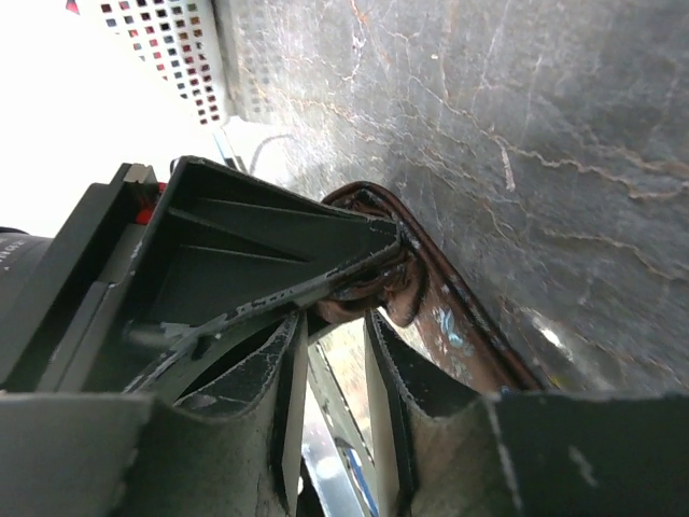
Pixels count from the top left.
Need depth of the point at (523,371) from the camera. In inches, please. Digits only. 4.7
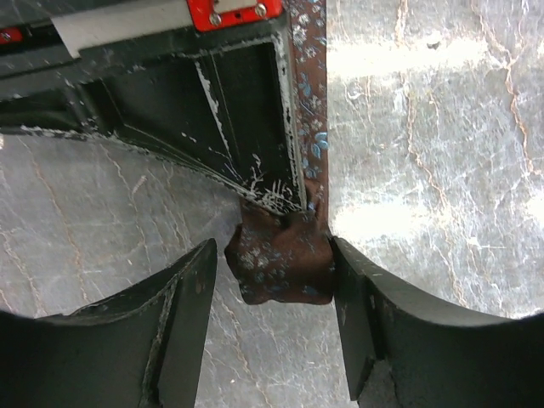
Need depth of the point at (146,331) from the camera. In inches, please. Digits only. 2.8
